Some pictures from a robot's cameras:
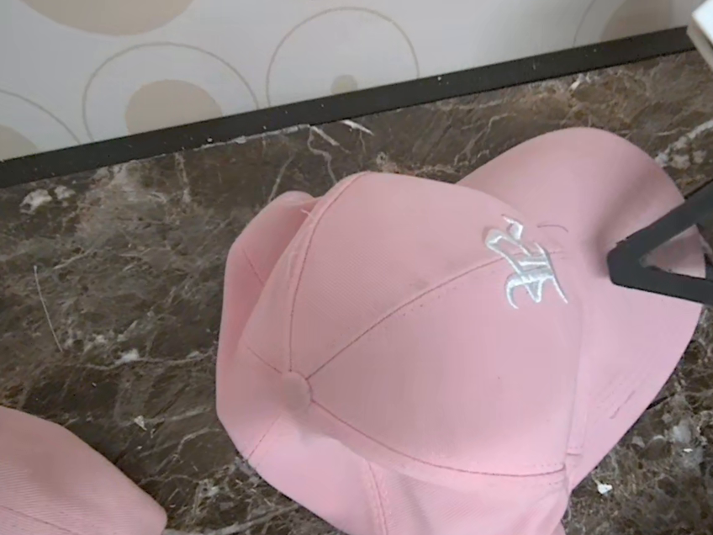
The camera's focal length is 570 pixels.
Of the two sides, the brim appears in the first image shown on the right.
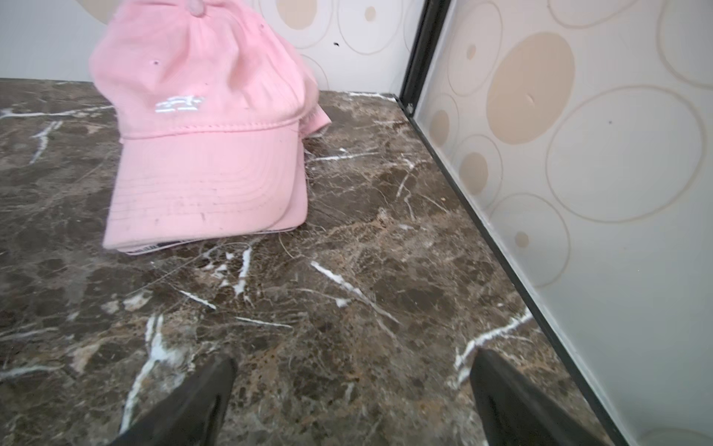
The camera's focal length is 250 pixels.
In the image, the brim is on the left.
